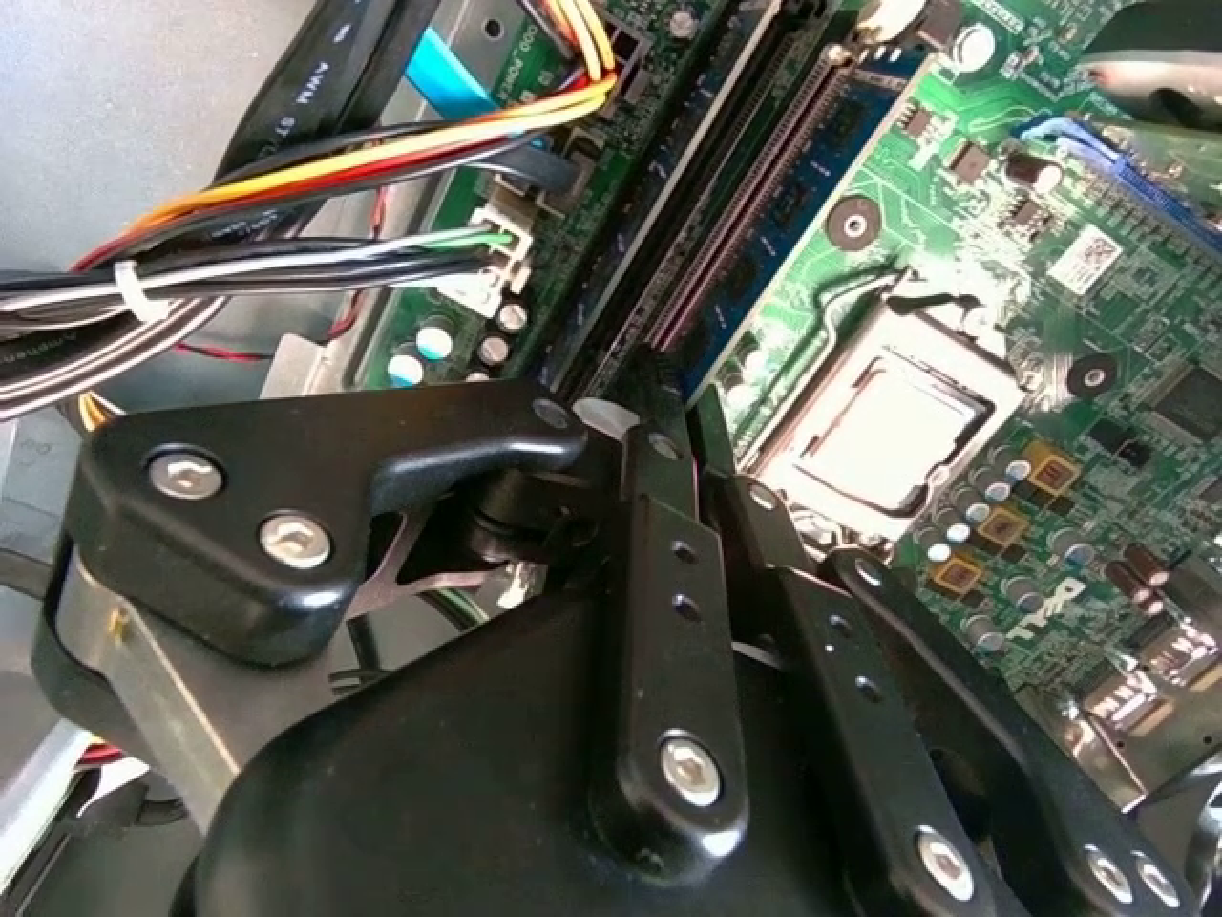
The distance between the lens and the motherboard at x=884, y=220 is 163 millimetres.
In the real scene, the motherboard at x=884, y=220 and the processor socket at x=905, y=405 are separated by 44 millimetres, point to point.
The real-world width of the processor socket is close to 55 millimetres.
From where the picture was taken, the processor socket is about 181 millimetres away.
